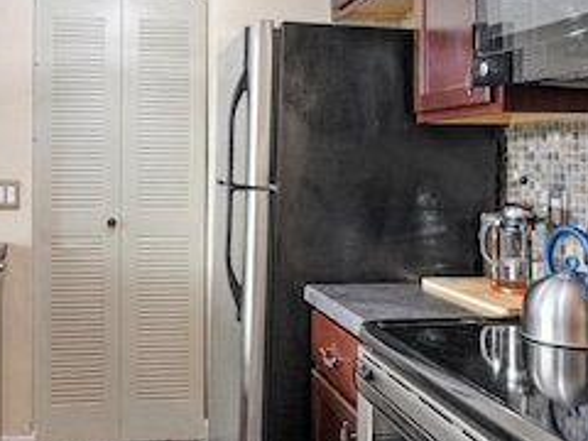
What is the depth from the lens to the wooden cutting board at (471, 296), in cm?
178.6
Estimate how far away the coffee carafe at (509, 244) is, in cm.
184.1
